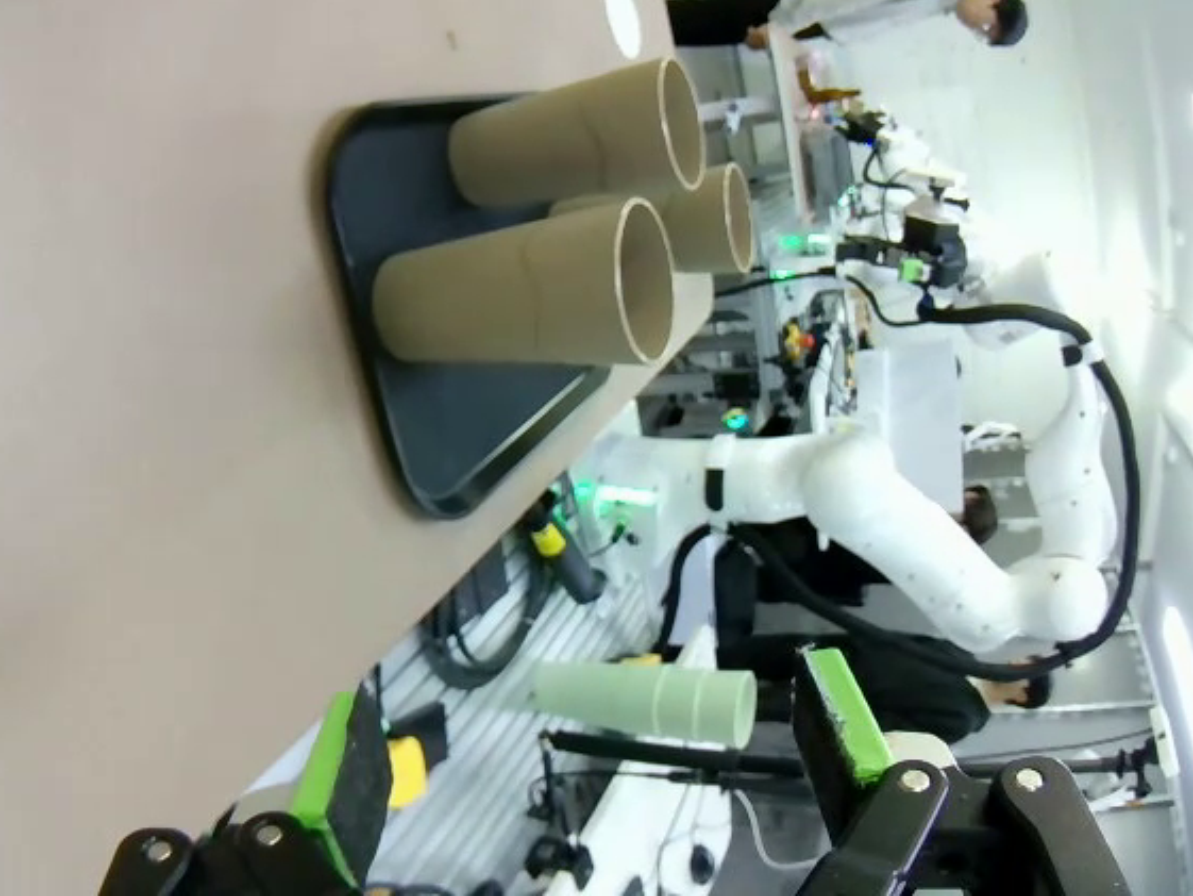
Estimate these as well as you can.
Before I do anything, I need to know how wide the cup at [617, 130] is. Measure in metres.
Maybe 0.07 metres.
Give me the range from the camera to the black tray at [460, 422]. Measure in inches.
Depth: 20 inches.
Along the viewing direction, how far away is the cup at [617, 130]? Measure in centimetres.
44 centimetres, roughly.
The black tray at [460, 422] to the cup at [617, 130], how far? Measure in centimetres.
Estimated: 21 centimetres.
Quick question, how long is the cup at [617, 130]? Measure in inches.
I'd guess 7 inches.
